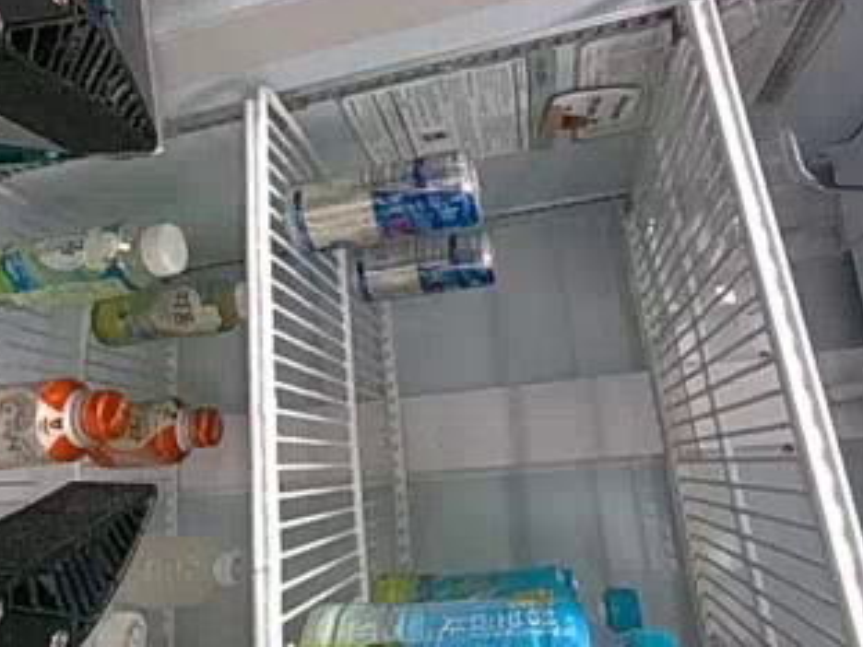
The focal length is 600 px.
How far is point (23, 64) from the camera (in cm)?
12.2
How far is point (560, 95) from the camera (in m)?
0.469
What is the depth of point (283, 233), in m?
0.429
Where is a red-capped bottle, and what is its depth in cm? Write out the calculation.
Location: (20, 424)
Edges: (34, 385), (42, 462)
Apparent size = √((42 − 34)² + (462 − 385)²) = 77 px
Physical size ≈ 5.7 cm
Depth = focal length × physical size ÷ apparent size = 600 × 5.7 ÷ 77 = 44.4 cm
